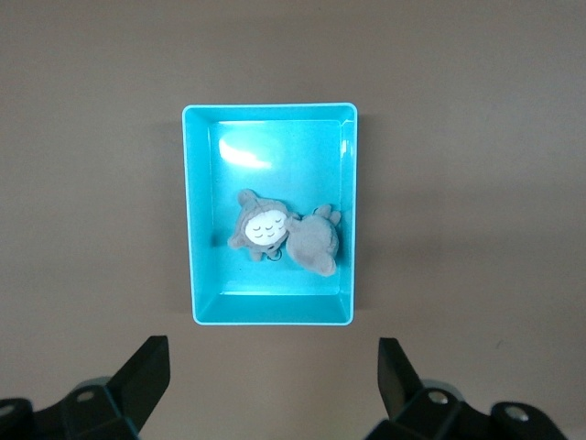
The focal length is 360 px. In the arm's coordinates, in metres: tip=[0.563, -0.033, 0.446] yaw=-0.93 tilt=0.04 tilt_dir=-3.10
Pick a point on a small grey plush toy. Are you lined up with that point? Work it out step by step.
Small grey plush toy: at (312, 242)
Where the gripper would land: (295, 233)
Offset right in the picture ≈ 0.027 m
Offset up in the picture ≈ -0.013 m
Picture right, in the arm's axes = (cos(yaw), sin(yaw)) = (cos(-0.93), sin(-0.93)) = (0.598, -0.802)
Picture up, in the arm's axes = (-sin(yaw), cos(yaw)) = (0.802, 0.598)
Move = offset right × picture right + offset up × picture up = 0.027 × (0.598, -0.802) + (-0.013) × (0.802, 0.598) = (0.006, -0.029) m
New position = tip + move = (0.563, -0.033) + (0.006, -0.029) = (0.569, -0.062) m
Distance to move = √(0.006² + (-0.029)²) = 0.030 m
Lined up (within 0.02 m)? 0.030 ≥ 0.02, so no
